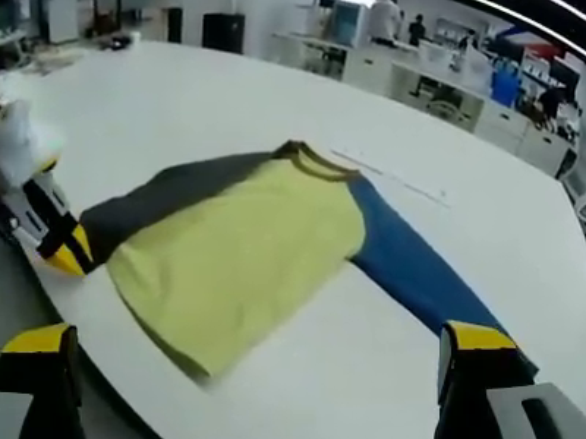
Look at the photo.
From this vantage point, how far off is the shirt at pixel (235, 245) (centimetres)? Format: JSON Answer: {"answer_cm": 38.8}
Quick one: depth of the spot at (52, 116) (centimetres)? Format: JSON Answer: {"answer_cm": 61.3}
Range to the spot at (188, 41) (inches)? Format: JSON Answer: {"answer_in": 115.4}
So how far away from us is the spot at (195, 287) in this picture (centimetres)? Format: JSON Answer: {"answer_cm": 32.4}
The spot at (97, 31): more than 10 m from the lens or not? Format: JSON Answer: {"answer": false}
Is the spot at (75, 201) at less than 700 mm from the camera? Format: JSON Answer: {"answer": true}
